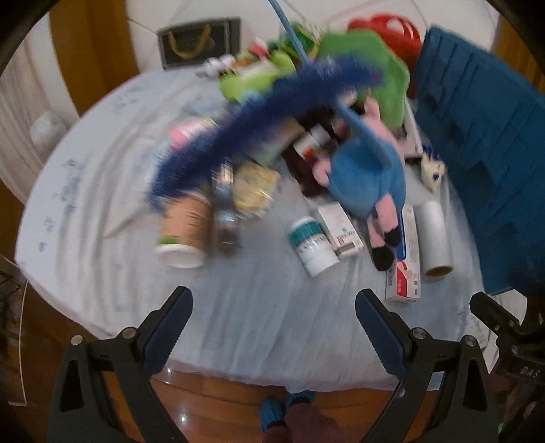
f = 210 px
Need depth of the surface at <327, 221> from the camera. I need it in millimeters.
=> ~216 mm
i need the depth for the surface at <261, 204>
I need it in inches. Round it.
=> ~9 in
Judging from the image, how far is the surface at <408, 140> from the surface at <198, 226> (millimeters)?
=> ~350 mm
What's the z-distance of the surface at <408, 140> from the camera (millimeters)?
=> ~278 mm
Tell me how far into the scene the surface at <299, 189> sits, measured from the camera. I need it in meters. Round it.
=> ~0.26 m
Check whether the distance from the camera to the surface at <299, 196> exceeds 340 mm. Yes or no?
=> no
